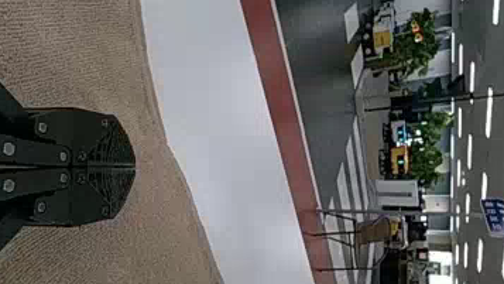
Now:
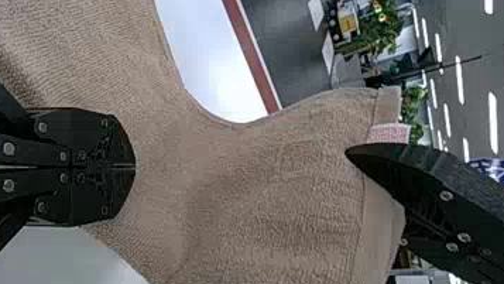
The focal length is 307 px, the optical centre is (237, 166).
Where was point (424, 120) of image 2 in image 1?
[445, 148]
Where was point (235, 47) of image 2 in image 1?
[251, 68]
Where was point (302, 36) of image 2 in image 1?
[333, 45]
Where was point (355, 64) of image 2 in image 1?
[383, 81]
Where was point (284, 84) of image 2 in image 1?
[306, 91]
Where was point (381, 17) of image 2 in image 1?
[417, 37]
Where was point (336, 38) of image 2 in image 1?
[368, 53]
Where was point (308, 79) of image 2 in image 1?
[332, 90]
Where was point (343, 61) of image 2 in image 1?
[371, 76]
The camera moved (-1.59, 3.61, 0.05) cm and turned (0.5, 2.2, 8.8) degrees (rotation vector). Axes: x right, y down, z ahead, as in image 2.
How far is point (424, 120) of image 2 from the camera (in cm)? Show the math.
In image 1: (445, 148)
Lens distortion: small
Corrected for the turn = (445, 148) rotated by (-0.5, -2.2, -8.8) degrees = (423, 121)
Parallax in x = 423 − 424 = -1 px, too small to triangulate
Depth by eye ≈ 1042.5 cm
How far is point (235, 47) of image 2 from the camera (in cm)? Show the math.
In image 1: (251, 68)
Lens distortion: small
Corrected for the turn = (251, 68) rotated by (-0.5, -2.2, -8.8) degrees = (224, 71)
Parallax in y = 71 − 47 = 24 px
Pixels from centre = 71 − 166 = -95 px
Depth = (focal length × move down − pixels from centre × move ahead) / parallax = (307 × 3.61 − (-95) × 0.05) / 24 = (1108.27 − (-4.75)) / 24 = 1113.02 / 24 = 46.4 cm
